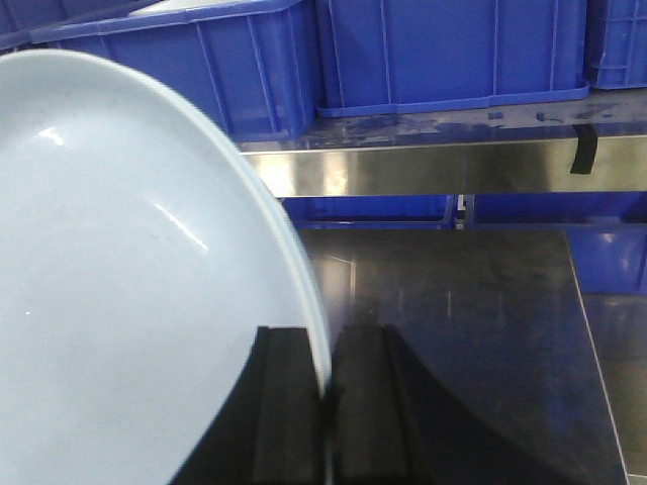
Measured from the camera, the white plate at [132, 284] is 16.0 cm away.
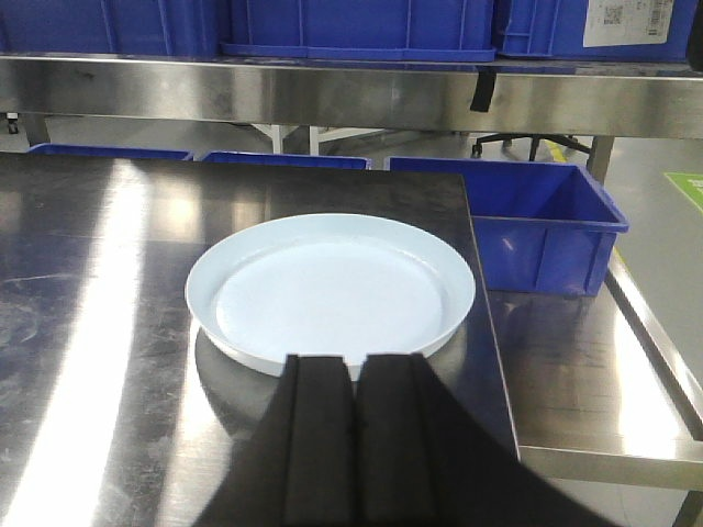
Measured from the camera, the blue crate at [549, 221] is 103.9 cm away.
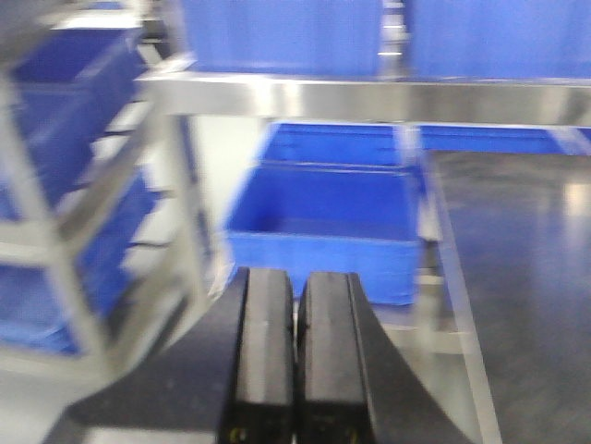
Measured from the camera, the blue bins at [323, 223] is 115.3 cm away.
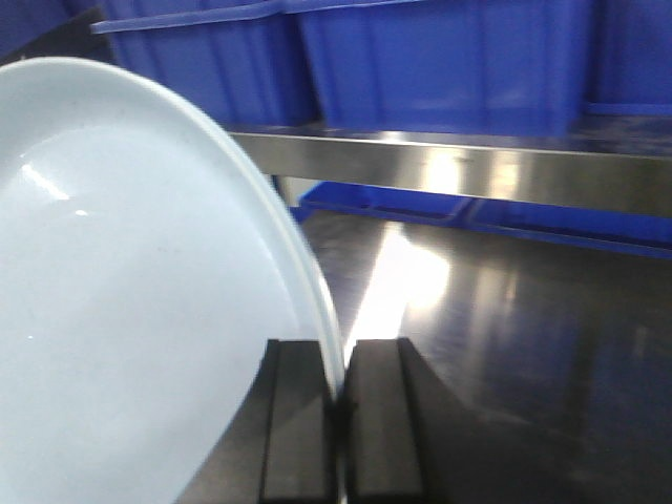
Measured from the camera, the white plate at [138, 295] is 17.2 cm away.
